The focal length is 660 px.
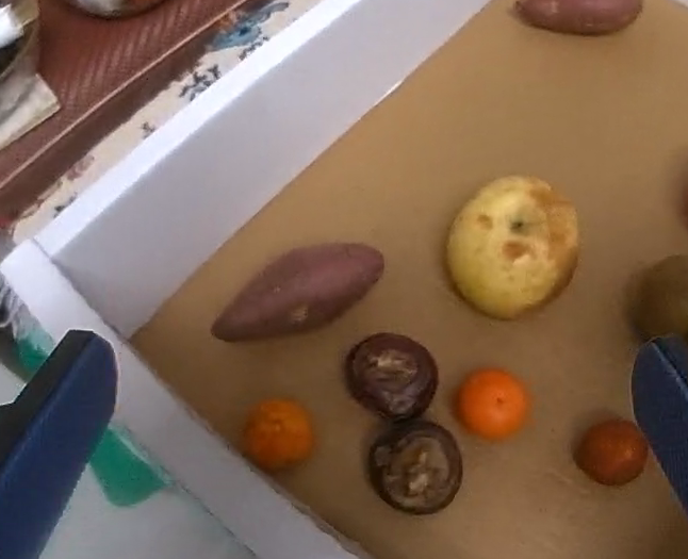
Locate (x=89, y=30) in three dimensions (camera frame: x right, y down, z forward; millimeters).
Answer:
(-251, -233, 574)

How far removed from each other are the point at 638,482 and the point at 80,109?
517 millimetres

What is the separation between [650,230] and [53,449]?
0.338m

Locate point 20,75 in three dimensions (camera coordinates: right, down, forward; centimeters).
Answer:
(-28.2, -16.5, 49.9)

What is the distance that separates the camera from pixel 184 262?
0.337 meters

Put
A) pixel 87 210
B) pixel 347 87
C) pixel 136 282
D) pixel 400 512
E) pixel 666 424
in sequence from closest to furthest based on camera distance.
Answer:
1. pixel 666 424
2. pixel 87 210
3. pixel 400 512
4. pixel 136 282
5. pixel 347 87

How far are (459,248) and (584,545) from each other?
155 millimetres

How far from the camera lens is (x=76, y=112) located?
53.8 centimetres

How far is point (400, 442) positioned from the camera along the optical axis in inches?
11.19

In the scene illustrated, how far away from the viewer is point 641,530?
0.273 m

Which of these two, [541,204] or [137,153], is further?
[541,204]

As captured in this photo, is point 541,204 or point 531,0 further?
point 531,0

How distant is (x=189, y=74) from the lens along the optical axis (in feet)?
1.416

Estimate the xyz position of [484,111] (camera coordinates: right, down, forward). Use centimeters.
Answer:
(8.7, -10.3, 39.1)

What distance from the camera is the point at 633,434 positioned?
0.273 m

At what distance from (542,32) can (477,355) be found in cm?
24.3

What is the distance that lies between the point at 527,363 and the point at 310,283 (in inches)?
4.47

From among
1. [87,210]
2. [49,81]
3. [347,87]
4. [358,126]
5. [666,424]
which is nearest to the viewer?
[666,424]

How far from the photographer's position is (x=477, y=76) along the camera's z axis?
0.405m

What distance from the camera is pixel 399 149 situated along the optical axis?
1.253ft

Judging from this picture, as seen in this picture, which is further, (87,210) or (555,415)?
(555,415)

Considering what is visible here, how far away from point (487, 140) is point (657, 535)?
0.244 meters

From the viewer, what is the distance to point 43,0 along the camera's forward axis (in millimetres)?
601
